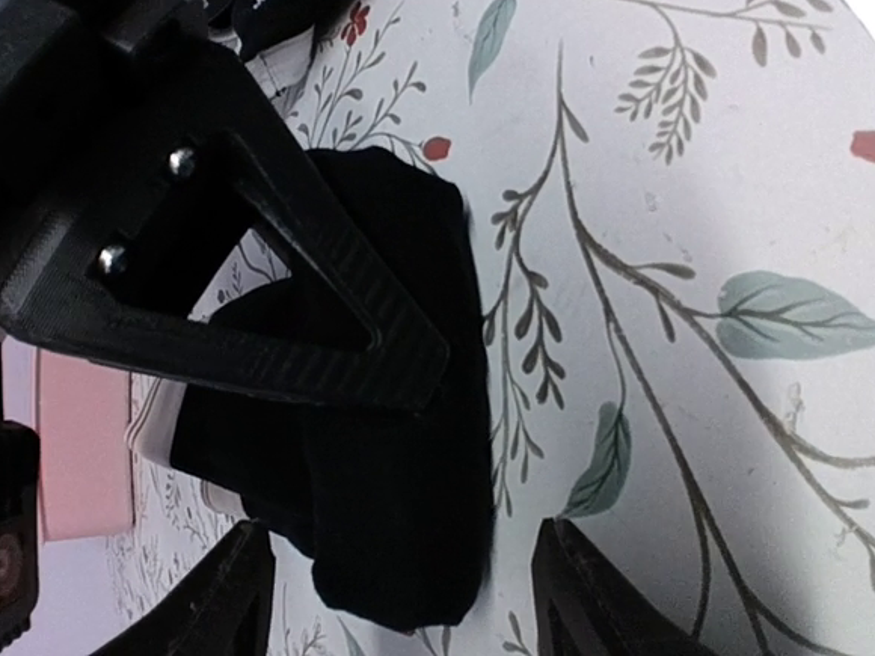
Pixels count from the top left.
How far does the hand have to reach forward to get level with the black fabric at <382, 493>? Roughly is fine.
about 1 centimeter
